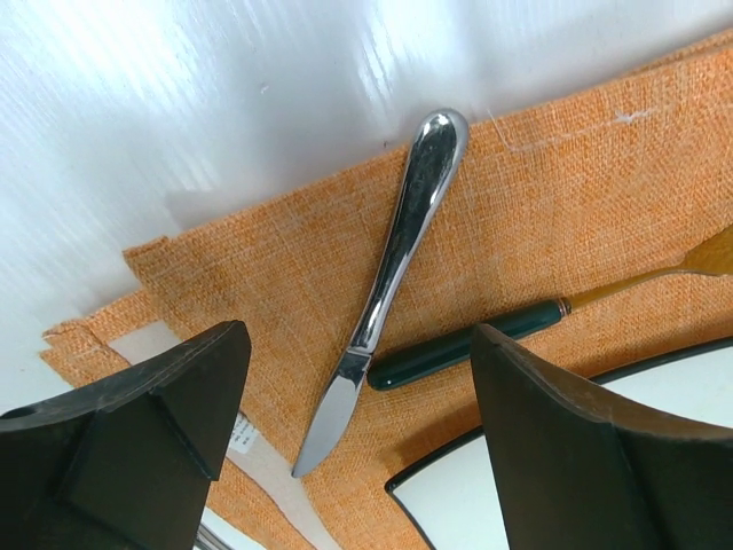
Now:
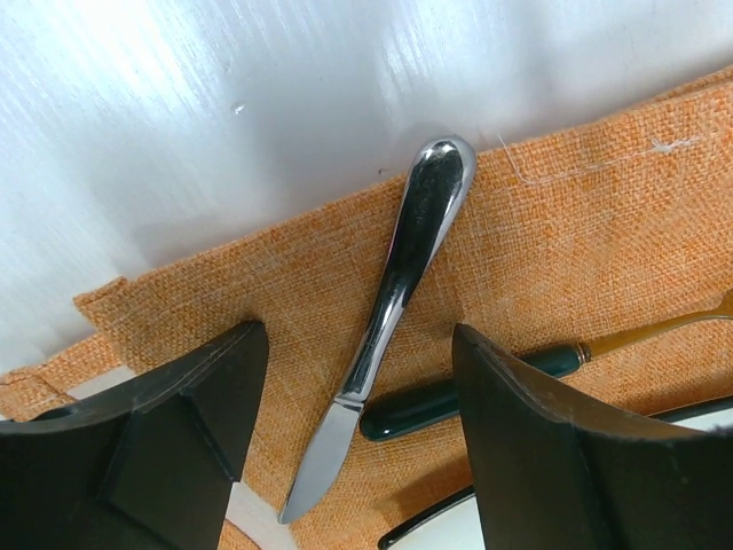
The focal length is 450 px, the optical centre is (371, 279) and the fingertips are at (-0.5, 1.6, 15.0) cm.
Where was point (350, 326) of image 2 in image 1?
[360, 283]
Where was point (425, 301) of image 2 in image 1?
[426, 259]
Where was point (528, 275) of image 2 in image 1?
[515, 234]
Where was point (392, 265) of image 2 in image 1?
[397, 226]
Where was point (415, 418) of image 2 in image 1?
[416, 370]
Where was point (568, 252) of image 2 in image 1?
[549, 213]
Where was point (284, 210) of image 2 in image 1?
[301, 176]
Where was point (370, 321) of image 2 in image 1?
[377, 280]
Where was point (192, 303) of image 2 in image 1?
[223, 262]
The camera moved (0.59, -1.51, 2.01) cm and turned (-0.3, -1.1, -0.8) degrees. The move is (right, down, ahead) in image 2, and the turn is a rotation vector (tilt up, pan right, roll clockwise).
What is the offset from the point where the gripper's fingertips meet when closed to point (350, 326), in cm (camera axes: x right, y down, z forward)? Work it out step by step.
Same point in image 1: (360, 283)
Lens distortion: small
Corrected for the turn = (360, 283) rotated by (0.3, 1.1, 0.8) degrees = (369, 281)
Disparity in y = 281 - 326 = -45 px
Pixels from centre = 281 - 279 = 2 px
Depth = (focal length * move down - pixels from centre * move ahead) / disparity = (450 * (-1.51) - 2 * 2.01) / (-45) = (-679.5 - 4.02) / (-45) = -683.52 / (-45) = 15.2 cm
Right of the camera = (x - centre x) * depth / focal length = (350 - 371) * 15.2 / 450 = -0.7 cm
Down from the camera = (y - centre y) * depth / focal length = (326 - 279) * 15.2 / 450 = 1.6 cm
From the fingertips = (right, down, depth) - fingertips = (-0.7, 1.6, 15.2) - (-0.5, 1.6, 15.0) = (-0.2, 0.0, 0.2) cm
Would closing now pinch that exact spot? yes
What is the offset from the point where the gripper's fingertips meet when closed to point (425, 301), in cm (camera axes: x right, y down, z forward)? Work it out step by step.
Same point in image 1: (426, 259)
Lens distortion: small
Corrected for the turn = (426, 259) rotated by (0.3, 1.1, 0.8) degrees = (435, 257)
Disparity in y = 257 - 301 = -44 px
Pixels from centre = 257 - 279 = -22 px
Depth = (focal length * move down - pixels from centre * move ahead) / disparity = (450 * (-1.51) - (-22) * 2.01) / (-44) = (-679.5 - (-44.22)) / (-44) = -635.28 / (-44) = 14.4 cm
Right of the camera = (x - centre x) * depth / focal length = (425 - 371) * 14.4 / 450 = 1.7 cm
Down from the camera = (y - centre y) * depth / focal length = (301 - 279) * 14.4 / 450 = 0.7 cm
From the fingertips = (right, down, depth) - fingertips = (1.7, 0.7, 14.4) - (-0.5, 1.6, 15.0) = (2.2, -0.9, -0.6) cm
Would closing now pinch that exact spot? maybe
